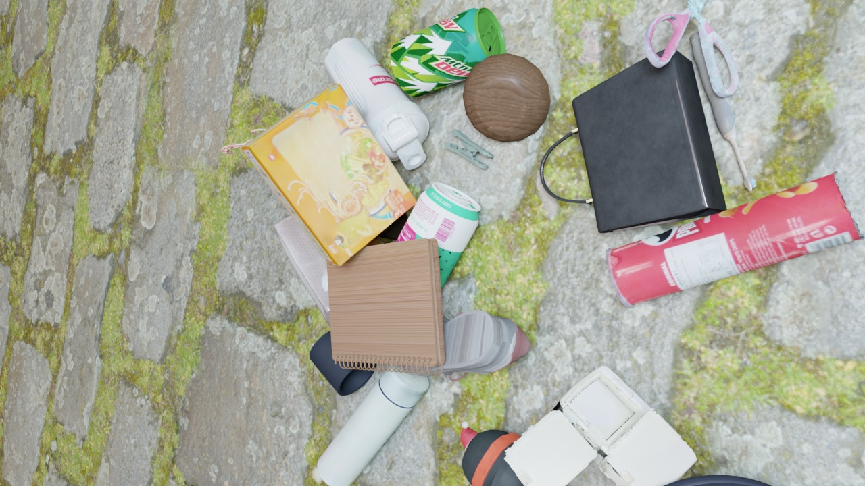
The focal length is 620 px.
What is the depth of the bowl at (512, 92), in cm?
79.8
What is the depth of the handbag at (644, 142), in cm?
72.5
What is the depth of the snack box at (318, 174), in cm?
83.8
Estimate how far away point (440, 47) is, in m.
0.81
